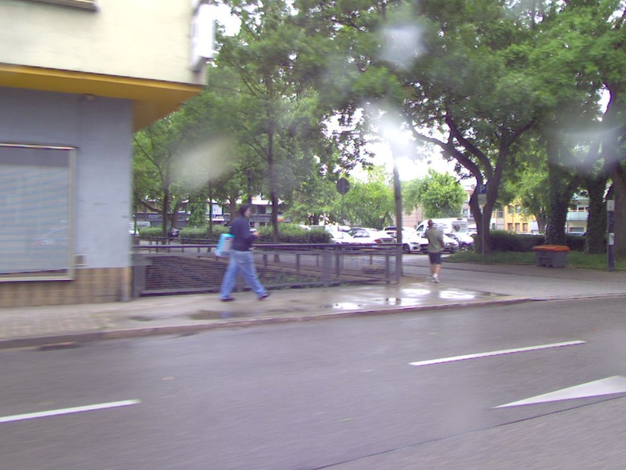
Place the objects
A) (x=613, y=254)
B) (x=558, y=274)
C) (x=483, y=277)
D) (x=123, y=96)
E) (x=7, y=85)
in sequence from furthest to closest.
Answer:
(x=613, y=254)
(x=558, y=274)
(x=483, y=277)
(x=123, y=96)
(x=7, y=85)

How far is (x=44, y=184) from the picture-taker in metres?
9.56

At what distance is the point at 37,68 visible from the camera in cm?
863

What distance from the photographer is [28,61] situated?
855cm

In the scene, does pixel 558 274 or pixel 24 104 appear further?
pixel 558 274

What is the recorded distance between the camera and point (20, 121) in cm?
938

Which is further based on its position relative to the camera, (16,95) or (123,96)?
(123,96)

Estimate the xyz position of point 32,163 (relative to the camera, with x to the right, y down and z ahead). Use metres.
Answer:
(-4.91, -1.19, 9.46)

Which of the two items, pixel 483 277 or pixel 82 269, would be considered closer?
pixel 82 269

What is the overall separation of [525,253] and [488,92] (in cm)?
1289

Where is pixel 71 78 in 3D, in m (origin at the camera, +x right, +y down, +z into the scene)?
(-4.08, -2.54, 9.10)

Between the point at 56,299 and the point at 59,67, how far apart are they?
3.86m

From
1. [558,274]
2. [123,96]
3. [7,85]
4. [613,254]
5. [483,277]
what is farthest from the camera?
[613,254]

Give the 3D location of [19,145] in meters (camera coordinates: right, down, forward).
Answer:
(-5.08, -1.49, 9.34)

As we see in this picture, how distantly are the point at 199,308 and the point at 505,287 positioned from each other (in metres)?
7.05

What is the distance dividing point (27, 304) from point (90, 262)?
1.21 meters

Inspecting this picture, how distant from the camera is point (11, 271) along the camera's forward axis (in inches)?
384

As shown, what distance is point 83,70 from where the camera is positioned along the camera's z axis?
29.3ft

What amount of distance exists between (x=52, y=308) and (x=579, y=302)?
9943 mm

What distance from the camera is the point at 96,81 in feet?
30.2

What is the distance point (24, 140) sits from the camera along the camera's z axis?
9.38m

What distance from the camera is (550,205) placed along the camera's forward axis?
2980cm

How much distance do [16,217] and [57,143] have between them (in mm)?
1394
